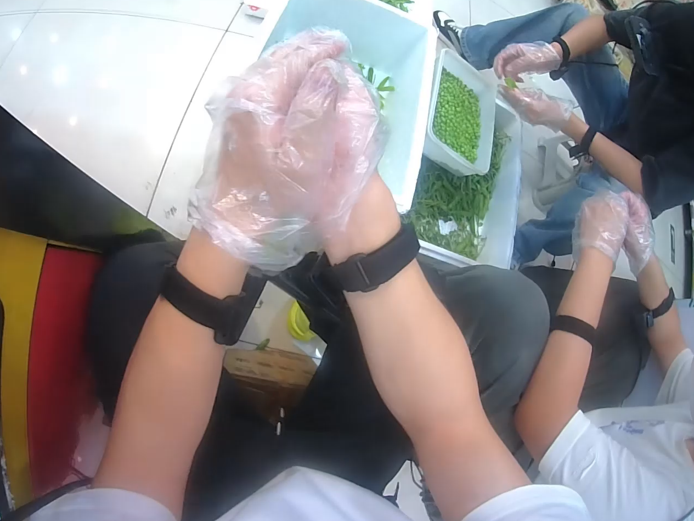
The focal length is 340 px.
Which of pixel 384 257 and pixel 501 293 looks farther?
pixel 501 293

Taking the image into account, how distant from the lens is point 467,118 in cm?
76.4

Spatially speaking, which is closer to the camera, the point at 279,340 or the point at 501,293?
the point at 501,293

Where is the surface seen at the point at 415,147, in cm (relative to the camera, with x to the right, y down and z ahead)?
(13.4, -21.3, 60.9)

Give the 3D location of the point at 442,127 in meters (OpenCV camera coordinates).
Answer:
(0.235, -0.314, 0.739)

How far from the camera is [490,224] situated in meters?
0.899

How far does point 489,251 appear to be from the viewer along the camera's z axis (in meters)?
0.862

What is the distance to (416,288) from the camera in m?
0.239

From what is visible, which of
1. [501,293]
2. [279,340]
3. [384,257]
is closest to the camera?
[384,257]

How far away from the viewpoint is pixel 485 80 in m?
0.766

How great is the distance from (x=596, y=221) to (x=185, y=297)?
509 mm

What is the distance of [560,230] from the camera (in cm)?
67.9

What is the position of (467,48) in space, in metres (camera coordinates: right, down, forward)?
(0.400, -0.661, 0.864)

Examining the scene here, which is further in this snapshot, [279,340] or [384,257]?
[279,340]

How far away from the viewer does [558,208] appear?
71.5 centimetres

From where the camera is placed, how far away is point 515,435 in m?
0.370

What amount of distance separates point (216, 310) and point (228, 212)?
7.1 cm

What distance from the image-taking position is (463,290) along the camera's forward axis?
0.398 metres

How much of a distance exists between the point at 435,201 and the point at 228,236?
0.765 m

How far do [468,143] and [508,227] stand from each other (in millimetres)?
251

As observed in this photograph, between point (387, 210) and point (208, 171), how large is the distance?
4.60 inches

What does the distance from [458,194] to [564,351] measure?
0.617 metres

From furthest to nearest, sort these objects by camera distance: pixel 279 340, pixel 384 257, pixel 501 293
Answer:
1. pixel 279 340
2. pixel 501 293
3. pixel 384 257
